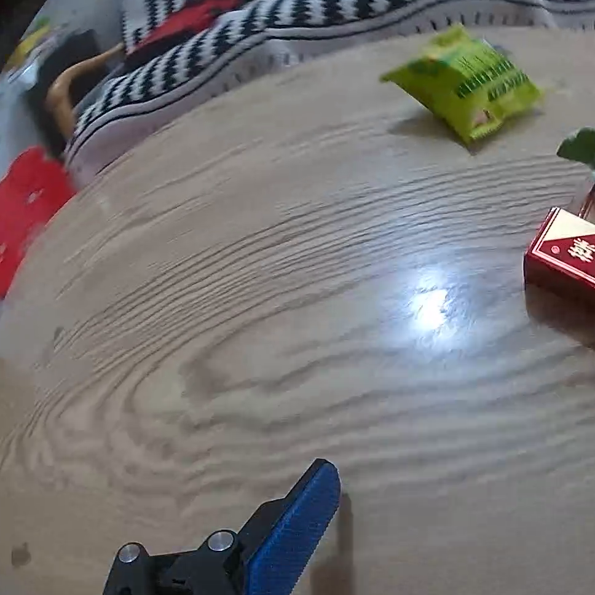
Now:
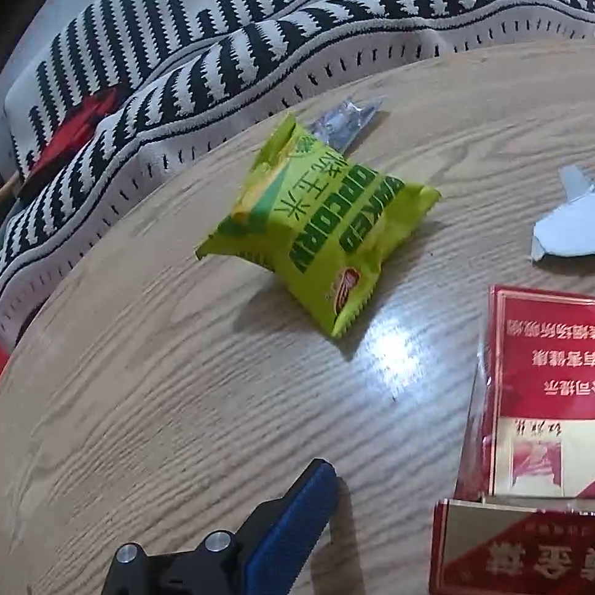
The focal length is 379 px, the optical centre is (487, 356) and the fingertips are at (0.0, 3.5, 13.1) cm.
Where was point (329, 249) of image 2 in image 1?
[480, 92]
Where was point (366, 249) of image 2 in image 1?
[499, 104]
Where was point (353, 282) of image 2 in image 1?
[485, 119]
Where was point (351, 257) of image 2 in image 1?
[490, 103]
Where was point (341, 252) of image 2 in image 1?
[486, 97]
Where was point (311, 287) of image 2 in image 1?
[462, 108]
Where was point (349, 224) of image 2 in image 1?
[495, 85]
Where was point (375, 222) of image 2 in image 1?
[508, 92]
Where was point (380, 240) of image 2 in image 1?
[507, 104]
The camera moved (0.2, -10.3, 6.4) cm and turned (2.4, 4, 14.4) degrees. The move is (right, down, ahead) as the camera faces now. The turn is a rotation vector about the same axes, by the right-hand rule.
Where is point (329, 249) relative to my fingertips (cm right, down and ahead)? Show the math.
In image 1: (480, 92)
Lens distortion: too large to triangulate
Depth ≈ 12.5 cm
Right of the camera ≈ -5.8 cm
Down from the camera ≈ -3.9 cm
Offset = (right, down, depth) − fingertips = (-5.8, -3.9, 12.5) − (0.0, 3.5, 13.1) = (-5.8, -7.4, -0.6) cm
Is that point where the fingertips would close? no
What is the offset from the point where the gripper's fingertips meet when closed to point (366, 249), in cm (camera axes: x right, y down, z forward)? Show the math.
In image 1: (499, 104)
Lens distortion: too large to triangulate
Depth ≈ 14.0 cm
Right of the camera ≈ -4.8 cm
Down from the camera ≈ -4.2 cm
Offset = (right, down, depth) − fingertips = (-4.8, -4.2, 14.0) − (0.0, 3.5, 13.1) = (-4.8, -7.7, 0.9) cm
Is that point where the fingertips would close? no
